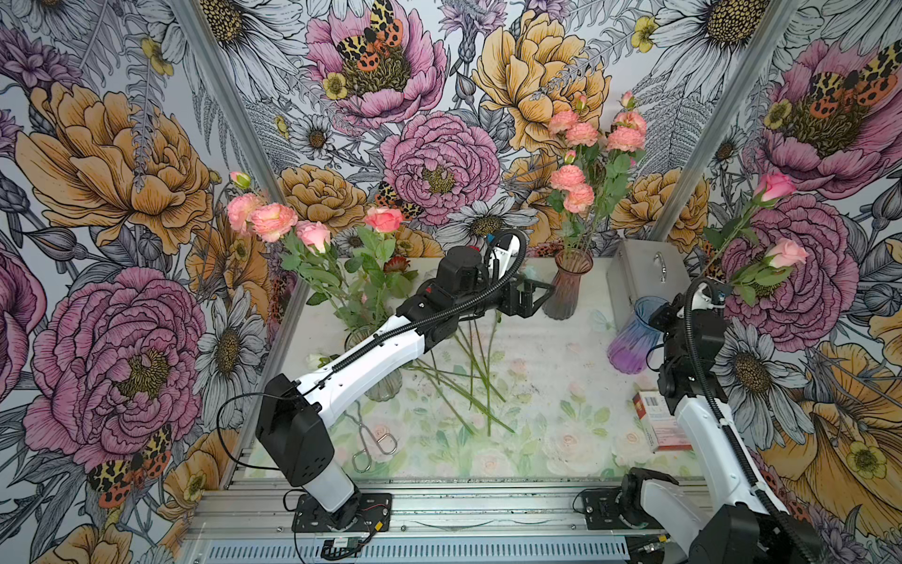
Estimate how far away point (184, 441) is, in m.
0.730
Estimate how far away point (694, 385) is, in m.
0.572
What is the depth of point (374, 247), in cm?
75.7
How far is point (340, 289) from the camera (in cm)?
71.9
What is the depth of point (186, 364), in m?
0.736
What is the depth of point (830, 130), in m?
0.648
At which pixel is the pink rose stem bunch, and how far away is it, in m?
(305, 245), 0.666 m
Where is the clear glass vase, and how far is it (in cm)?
(387, 389), 90.2 cm
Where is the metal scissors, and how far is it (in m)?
(361, 462), 0.825 m
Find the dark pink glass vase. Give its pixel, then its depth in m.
(570, 263), 0.982 m
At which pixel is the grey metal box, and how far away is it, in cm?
(633, 272), 99.5 cm
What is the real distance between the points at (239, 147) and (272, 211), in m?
0.433
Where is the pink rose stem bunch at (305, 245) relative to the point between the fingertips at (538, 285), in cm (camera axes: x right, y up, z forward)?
-44.2, 7.4, -4.0
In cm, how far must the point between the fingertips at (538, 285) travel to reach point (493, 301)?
12.3
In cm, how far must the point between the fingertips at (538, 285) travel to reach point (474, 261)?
20.0
